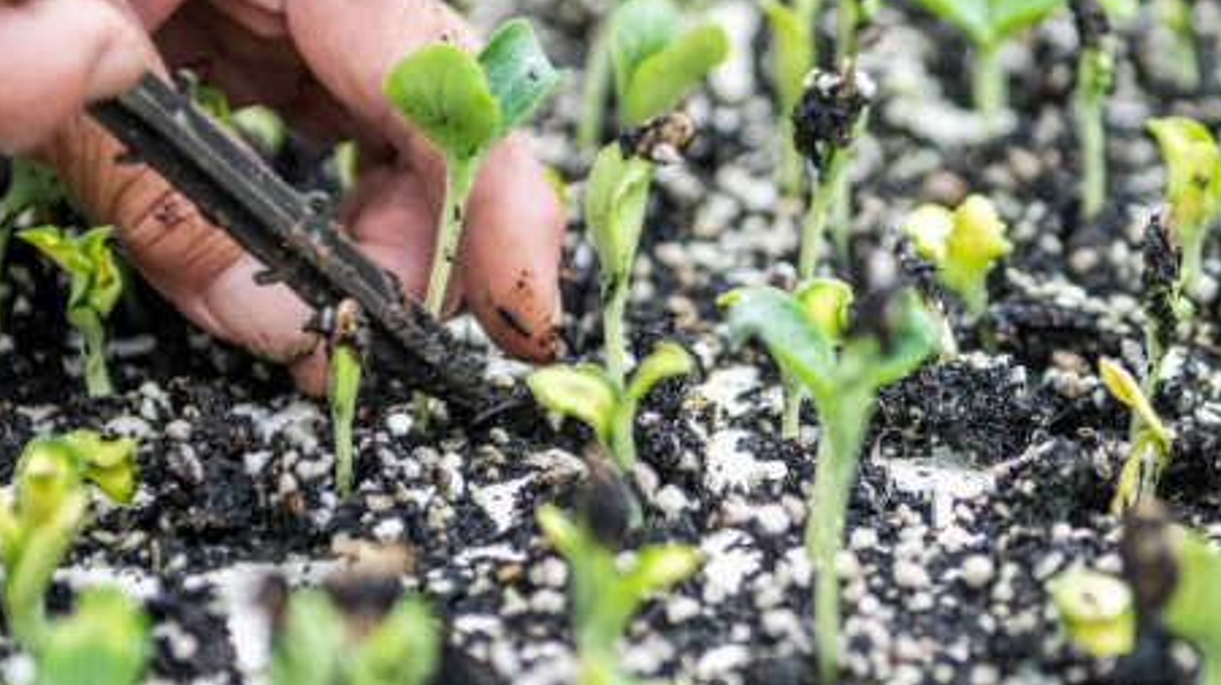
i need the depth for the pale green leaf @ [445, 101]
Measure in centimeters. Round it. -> 38 cm.
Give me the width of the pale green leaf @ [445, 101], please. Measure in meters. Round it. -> 0.01 m, roughly.
